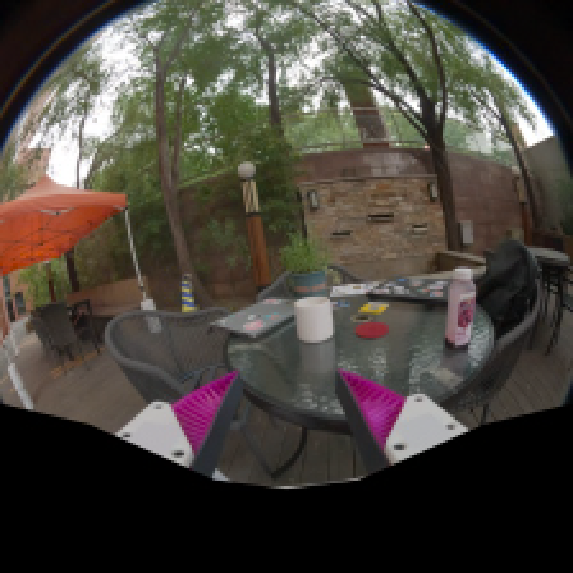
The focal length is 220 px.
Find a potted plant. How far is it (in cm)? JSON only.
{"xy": [305, 259], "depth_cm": 85.9}
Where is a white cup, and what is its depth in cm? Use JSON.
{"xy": [313, 315], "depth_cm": 52.7}
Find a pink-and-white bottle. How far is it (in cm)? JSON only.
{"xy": [461, 290], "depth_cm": 34.8}
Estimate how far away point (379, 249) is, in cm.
345.0
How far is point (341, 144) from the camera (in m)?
3.230
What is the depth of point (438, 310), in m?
0.554
